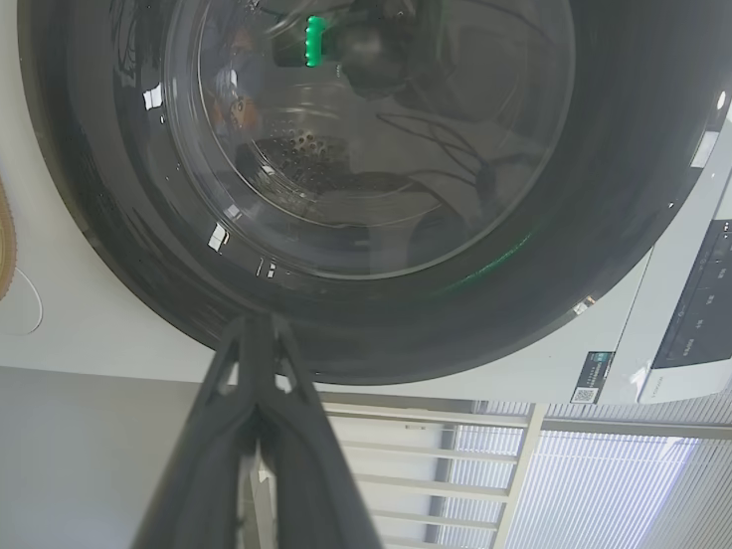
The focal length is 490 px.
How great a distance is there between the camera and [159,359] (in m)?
0.486

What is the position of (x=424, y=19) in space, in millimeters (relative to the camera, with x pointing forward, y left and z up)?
(339, -41, 177)

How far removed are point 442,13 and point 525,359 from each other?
31.0cm

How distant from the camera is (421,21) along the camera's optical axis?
0.339 m

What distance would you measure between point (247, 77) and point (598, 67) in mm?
240

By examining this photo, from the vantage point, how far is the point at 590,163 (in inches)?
14.28

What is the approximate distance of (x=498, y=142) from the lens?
369mm

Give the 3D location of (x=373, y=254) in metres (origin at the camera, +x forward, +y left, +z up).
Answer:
(0.414, -0.005, 0.017)

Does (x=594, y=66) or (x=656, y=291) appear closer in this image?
(x=594, y=66)

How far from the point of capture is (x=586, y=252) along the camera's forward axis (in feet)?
1.260

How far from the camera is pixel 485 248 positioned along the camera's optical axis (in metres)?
0.399

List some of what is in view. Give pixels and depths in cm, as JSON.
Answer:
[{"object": "door", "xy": [628, 145], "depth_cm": 34.9}]

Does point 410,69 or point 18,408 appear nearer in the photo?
point 410,69

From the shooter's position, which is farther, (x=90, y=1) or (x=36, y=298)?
(x=36, y=298)

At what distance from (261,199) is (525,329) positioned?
0.236 m

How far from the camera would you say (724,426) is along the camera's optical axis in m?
0.757

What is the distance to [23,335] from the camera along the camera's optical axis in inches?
18.53

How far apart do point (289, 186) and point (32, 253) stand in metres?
0.264
